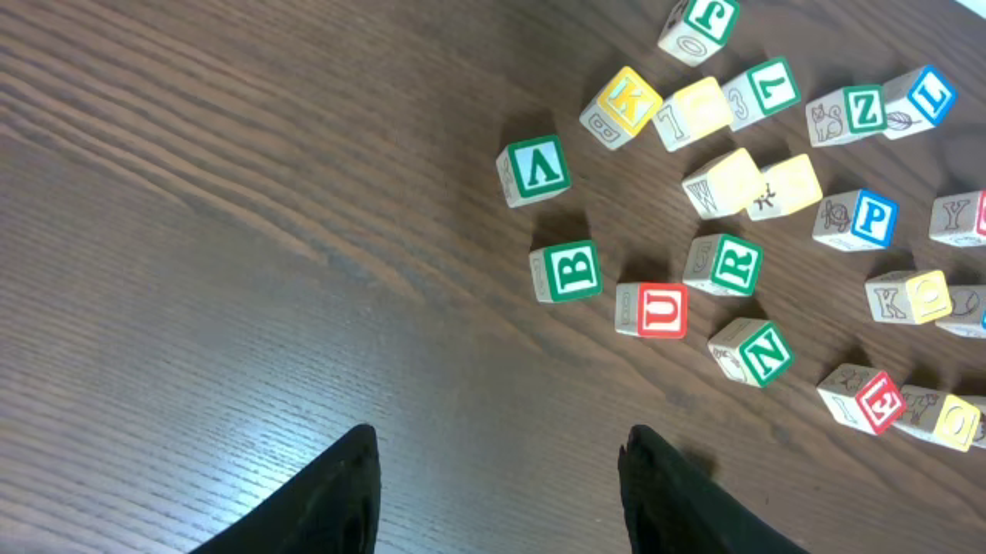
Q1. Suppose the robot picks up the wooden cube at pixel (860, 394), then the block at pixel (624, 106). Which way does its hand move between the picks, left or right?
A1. left

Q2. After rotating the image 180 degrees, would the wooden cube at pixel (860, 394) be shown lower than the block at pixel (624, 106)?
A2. no

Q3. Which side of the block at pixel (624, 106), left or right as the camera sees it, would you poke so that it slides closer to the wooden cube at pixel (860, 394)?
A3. left

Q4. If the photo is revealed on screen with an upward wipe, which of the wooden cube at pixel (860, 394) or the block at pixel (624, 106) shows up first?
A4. the wooden cube

